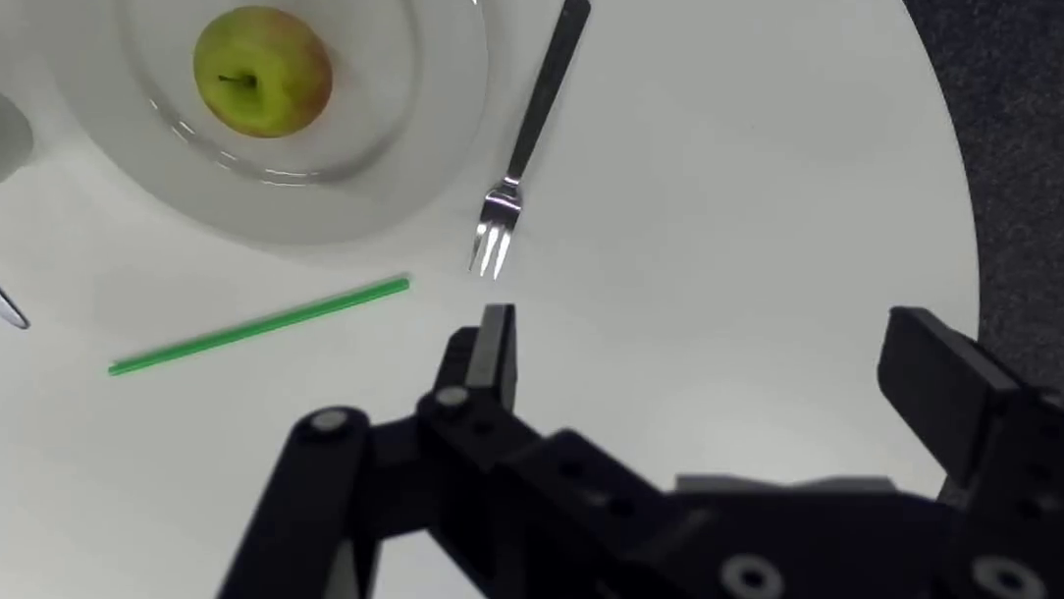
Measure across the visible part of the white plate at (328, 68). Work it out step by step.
Physical span ~ 25.1 cm
Opposite edges: (52, 68), (486, 68)
Span in pixels = 486 - 52 = 434 px
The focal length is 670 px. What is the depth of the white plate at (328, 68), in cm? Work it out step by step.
Distance = focal length * physical span / span in pixels = 670 * 25.1 / 434 = 38.7 cm
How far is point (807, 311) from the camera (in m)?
0.493
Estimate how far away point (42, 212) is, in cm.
46.2
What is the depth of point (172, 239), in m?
0.471
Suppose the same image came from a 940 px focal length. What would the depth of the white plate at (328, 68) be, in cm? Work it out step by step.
Distance = focal length * physical span / span in pixels = 940 * 25.1 / 434 = 54.4 cm
